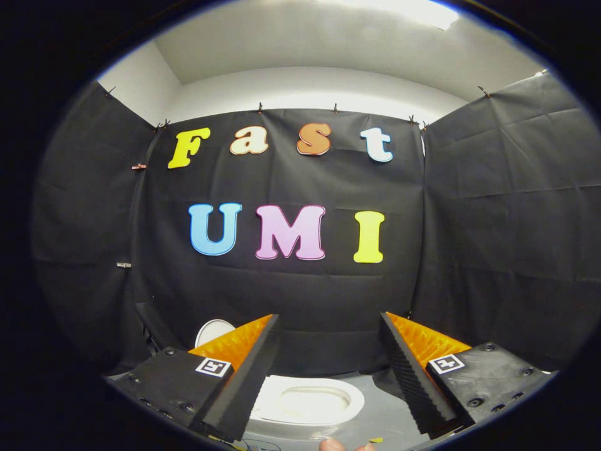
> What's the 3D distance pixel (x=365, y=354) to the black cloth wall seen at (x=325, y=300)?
about 557 millimetres
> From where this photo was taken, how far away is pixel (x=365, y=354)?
about 991 millimetres
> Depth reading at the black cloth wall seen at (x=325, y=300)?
about 1020 millimetres
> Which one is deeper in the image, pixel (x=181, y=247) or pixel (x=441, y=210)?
pixel (x=181, y=247)
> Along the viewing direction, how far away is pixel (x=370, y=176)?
about 1058 millimetres
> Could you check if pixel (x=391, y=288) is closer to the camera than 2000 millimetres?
yes
